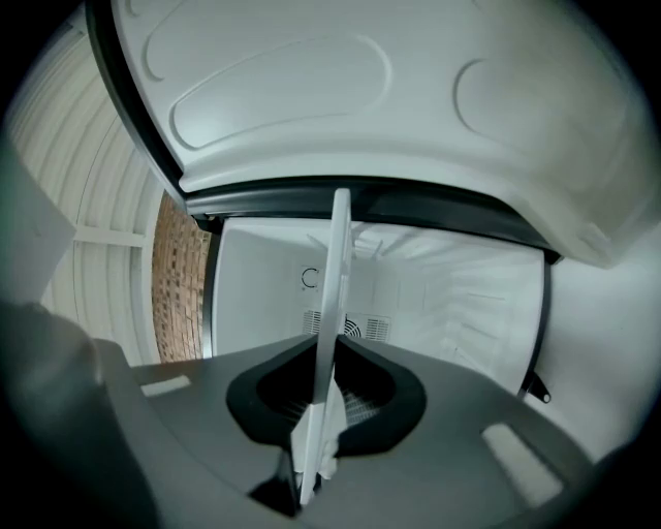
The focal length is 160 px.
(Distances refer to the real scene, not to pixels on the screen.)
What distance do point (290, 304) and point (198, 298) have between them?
2.142 feet

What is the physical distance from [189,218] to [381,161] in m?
1.025

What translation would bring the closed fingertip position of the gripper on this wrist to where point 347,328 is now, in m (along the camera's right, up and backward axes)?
(0.042, -0.093, -0.213)

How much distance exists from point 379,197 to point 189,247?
3.171 ft

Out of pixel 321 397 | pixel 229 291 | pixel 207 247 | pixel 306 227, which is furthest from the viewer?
pixel 207 247

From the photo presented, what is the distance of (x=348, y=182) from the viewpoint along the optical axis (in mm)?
100

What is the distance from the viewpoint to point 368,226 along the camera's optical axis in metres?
0.139

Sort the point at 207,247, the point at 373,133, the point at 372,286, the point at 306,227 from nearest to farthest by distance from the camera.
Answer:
the point at 373,133
the point at 306,227
the point at 372,286
the point at 207,247

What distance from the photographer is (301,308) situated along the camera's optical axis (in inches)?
13.69

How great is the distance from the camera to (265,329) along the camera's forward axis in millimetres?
248

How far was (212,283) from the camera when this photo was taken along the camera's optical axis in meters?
0.166

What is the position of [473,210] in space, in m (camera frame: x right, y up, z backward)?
(0.112, 0.039, -0.094)

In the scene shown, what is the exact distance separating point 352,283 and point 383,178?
0.878ft

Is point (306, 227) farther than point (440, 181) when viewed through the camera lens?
Yes

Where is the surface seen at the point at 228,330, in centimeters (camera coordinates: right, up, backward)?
(-13.7, -9.3, -17.5)

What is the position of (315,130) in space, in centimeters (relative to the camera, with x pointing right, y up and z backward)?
(-0.8, 6.5, -6.5)

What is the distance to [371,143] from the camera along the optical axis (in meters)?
0.065

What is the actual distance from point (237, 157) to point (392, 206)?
111 millimetres

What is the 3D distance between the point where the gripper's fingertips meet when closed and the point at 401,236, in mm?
113

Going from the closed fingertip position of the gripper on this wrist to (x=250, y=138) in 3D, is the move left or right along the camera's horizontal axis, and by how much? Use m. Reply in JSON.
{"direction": "left", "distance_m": 0.040}

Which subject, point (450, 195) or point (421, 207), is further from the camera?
point (421, 207)

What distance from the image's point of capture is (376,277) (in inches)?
12.45

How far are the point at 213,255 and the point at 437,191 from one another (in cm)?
23.3

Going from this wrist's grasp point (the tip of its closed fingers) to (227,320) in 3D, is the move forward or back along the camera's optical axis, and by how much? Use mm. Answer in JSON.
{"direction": "forward", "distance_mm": 69}

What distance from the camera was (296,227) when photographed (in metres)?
0.152

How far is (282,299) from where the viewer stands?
0.306 meters
